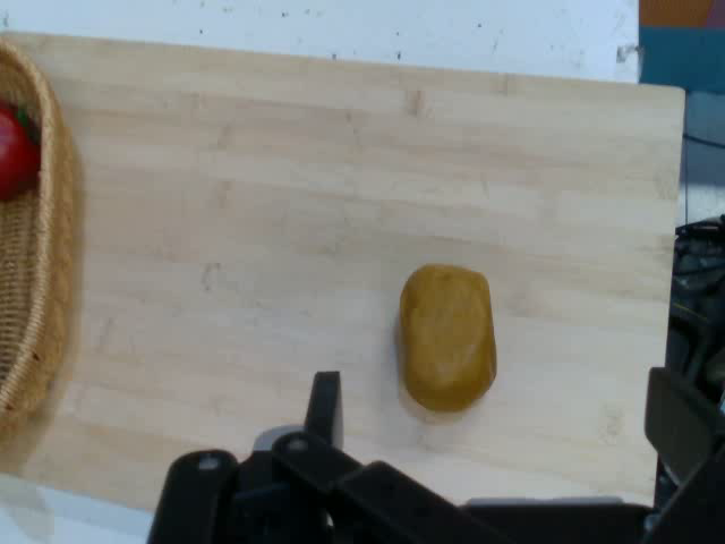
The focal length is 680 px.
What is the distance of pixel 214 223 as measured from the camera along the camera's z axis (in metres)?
0.508

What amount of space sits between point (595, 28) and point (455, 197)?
0.609 ft

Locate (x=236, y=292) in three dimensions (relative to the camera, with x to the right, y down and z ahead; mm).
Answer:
(-90, 15, 484)

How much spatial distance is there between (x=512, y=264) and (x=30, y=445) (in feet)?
1.134

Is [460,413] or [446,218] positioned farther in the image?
[446,218]

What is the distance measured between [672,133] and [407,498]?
455 millimetres

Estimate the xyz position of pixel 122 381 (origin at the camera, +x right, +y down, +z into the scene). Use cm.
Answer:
(-16.4, 7.5, 47.0)

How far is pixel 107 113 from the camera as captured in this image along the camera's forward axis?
562 millimetres

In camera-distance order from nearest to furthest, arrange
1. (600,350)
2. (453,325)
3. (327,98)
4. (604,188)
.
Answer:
(453,325) < (600,350) < (604,188) < (327,98)

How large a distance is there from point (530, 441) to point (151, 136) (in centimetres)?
36.6

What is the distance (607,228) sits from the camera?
18.31 inches

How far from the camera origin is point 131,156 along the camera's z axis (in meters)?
0.542

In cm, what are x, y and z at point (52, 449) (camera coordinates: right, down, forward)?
(-20.6, 11.9, 46.0)

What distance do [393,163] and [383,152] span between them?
0.013 meters

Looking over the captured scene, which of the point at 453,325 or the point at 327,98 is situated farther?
the point at 327,98

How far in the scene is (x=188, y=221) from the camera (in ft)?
1.680

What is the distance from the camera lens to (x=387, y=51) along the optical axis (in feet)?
1.839

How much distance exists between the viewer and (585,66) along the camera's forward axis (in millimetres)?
528

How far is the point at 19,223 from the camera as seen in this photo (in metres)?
0.516

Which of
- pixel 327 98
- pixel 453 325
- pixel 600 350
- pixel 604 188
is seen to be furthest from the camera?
pixel 327 98

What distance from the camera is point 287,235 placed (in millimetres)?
497

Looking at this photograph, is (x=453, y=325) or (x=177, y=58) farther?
(x=177, y=58)

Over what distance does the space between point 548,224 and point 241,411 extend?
0.242 metres
